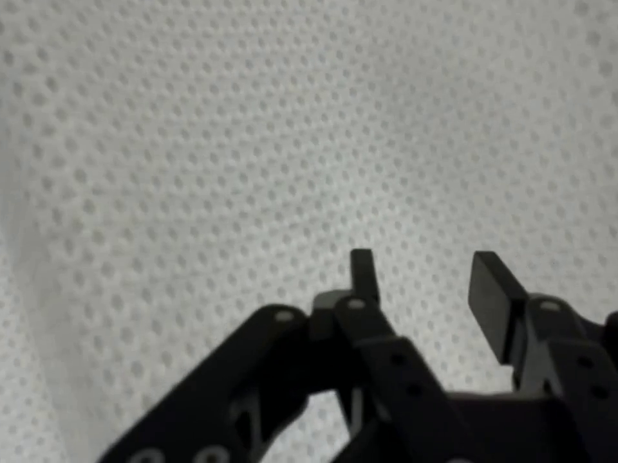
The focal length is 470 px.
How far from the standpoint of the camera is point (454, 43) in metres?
0.18

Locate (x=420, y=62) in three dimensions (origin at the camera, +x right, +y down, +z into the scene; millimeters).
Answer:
(46, -70, 193)

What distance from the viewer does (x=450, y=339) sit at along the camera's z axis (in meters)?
0.20

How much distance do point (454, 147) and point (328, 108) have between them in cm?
5.6

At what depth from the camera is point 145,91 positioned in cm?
16.5

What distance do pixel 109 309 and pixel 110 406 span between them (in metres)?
0.03

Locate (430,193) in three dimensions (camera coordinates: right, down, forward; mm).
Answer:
(53, -17, 201)

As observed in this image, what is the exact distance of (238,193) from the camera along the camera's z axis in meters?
0.18

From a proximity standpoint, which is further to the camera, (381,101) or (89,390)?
(381,101)

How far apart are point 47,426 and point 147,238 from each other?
133 millimetres

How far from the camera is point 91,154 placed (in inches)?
5.42

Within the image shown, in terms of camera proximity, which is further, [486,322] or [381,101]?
[381,101]

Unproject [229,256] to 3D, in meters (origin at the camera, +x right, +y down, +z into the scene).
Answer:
(-0.028, 0.009, 0.169)

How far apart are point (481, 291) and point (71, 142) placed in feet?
0.44

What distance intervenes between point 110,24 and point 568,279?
0.18m

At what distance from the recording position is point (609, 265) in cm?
14.6

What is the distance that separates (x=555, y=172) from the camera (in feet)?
0.51

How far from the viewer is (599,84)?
0.443ft

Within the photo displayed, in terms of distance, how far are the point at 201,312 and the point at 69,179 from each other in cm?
5.4

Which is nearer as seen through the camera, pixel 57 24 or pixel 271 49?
pixel 57 24

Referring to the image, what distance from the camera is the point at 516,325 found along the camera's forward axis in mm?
129
